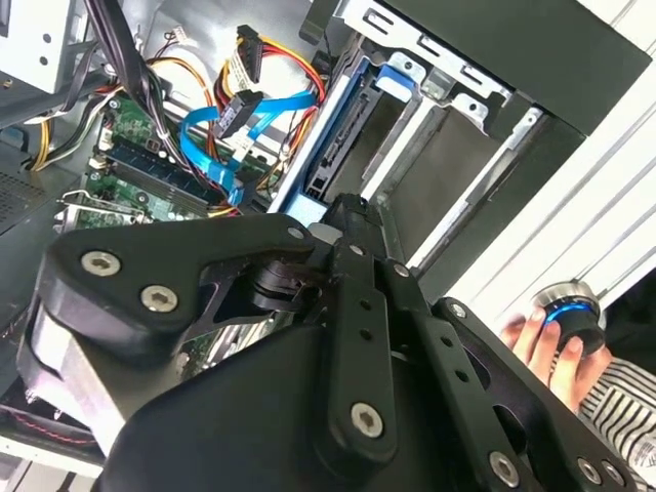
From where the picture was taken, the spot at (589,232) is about 16 in away.
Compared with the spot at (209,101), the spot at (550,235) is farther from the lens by 3 in.
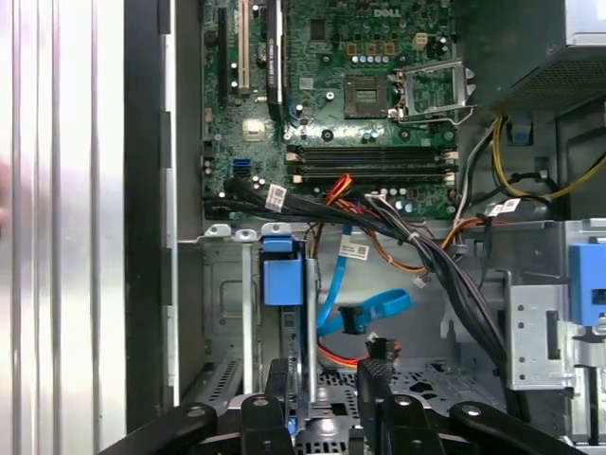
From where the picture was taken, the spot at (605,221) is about 8 in away.
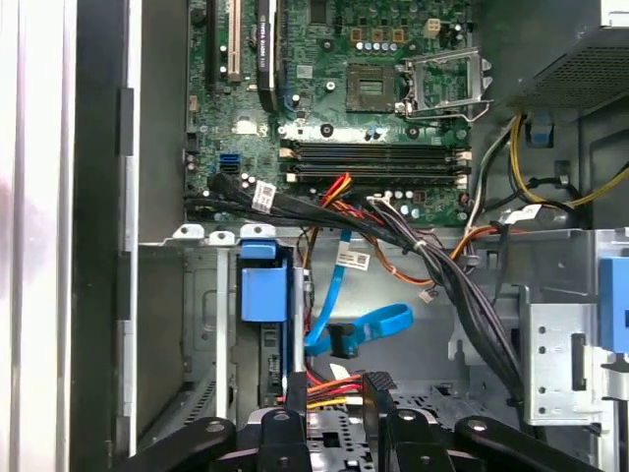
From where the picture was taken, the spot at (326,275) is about 14 in away.
